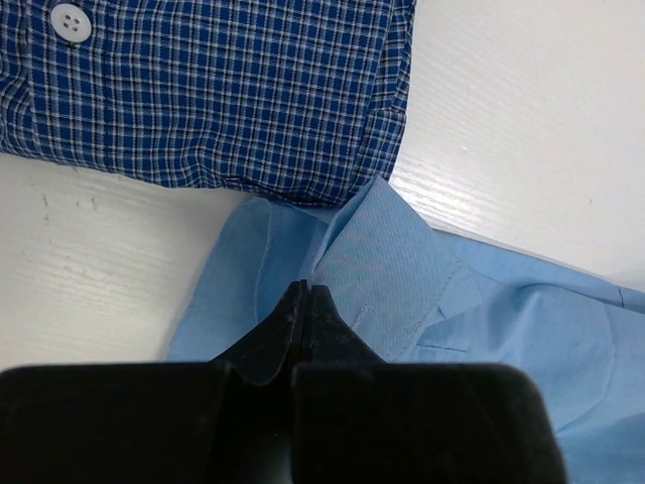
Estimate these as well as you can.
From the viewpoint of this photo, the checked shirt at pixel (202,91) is 16.5 cm away.
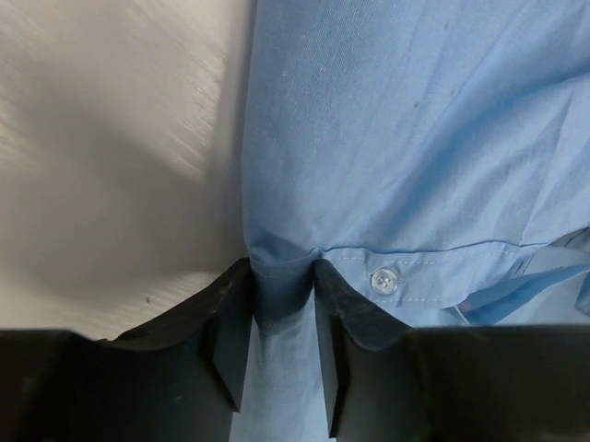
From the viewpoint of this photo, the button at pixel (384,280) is 15.1 cm away.
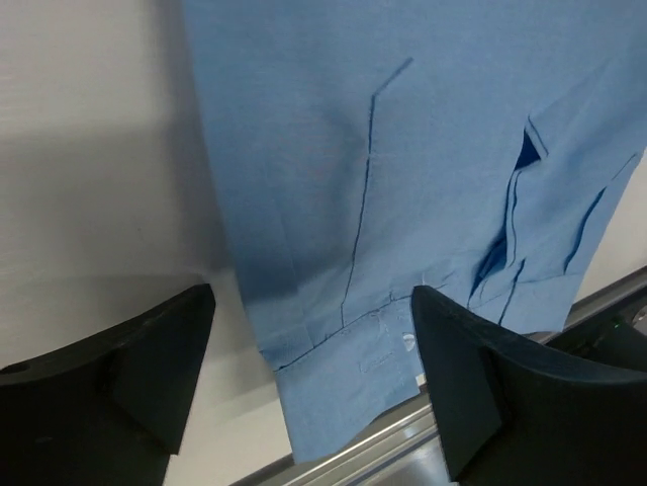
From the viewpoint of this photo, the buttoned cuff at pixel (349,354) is 20.8 cm away.
